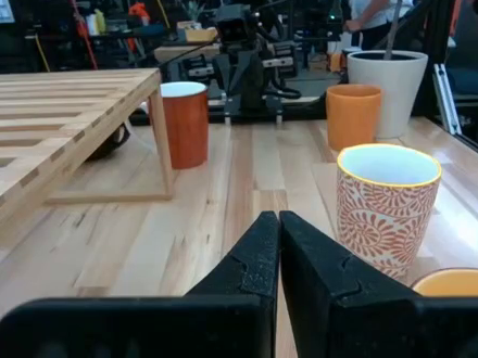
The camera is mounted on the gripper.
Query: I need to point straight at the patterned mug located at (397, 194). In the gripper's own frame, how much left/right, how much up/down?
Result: Move 0.116 m right and 0.067 m down.
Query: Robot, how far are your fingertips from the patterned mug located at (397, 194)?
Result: Something like 0.216 m.
